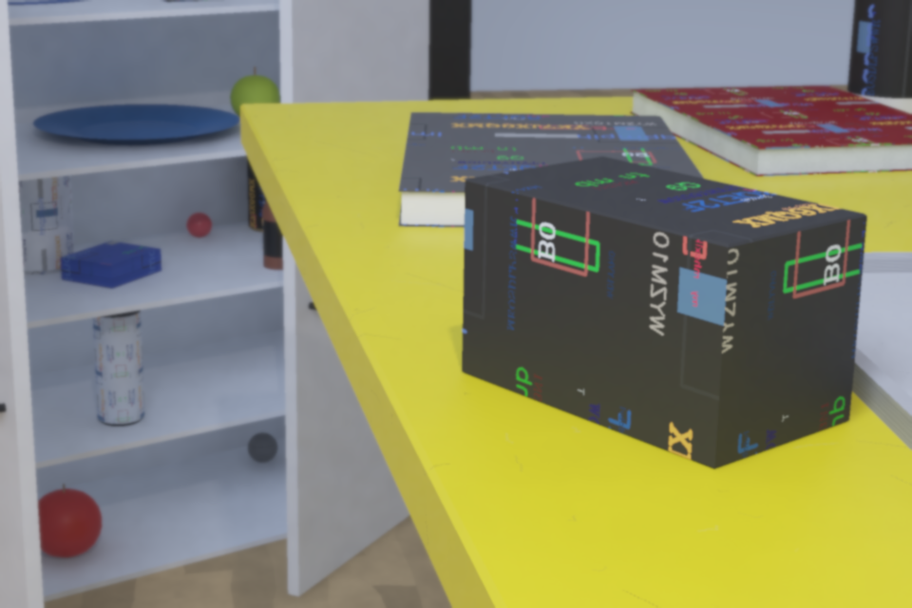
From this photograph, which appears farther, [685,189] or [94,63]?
[94,63]

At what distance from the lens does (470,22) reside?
10.014ft

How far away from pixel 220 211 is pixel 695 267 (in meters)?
1.661

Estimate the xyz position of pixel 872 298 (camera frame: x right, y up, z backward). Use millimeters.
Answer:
(175, 2, -691)

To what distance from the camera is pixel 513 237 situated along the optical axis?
22.18 inches

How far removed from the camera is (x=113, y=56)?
77.96 inches

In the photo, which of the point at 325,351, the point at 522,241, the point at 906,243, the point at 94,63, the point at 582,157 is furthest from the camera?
the point at 94,63

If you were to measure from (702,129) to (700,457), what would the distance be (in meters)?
0.539

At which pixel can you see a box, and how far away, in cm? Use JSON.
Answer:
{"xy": [663, 304], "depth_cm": 51.5}

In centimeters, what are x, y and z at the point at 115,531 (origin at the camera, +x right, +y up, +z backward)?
(-40.5, -27.0, -195.2)

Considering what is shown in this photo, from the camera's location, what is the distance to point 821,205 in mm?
544

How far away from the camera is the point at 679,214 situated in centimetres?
52.9

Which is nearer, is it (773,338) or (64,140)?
(773,338)

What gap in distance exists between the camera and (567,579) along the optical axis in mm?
435

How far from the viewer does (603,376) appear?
541 millimetres

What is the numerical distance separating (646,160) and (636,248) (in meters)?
0.379

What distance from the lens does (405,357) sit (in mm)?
614

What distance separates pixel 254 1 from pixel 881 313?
1.246 m
